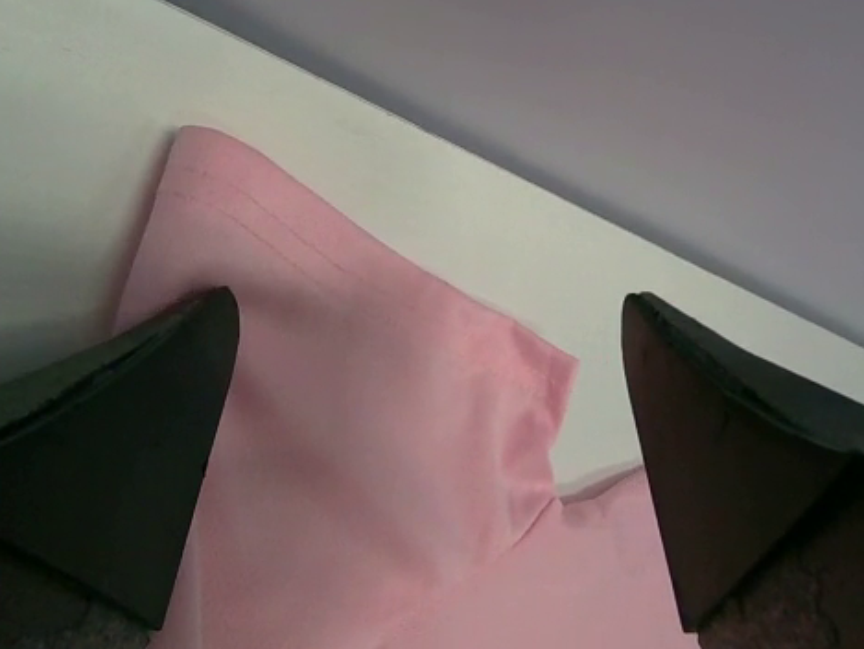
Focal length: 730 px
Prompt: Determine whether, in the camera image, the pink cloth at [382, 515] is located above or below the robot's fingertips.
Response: below

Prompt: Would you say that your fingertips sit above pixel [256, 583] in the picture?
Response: yes

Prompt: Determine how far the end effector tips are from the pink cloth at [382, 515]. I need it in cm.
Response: 7.4

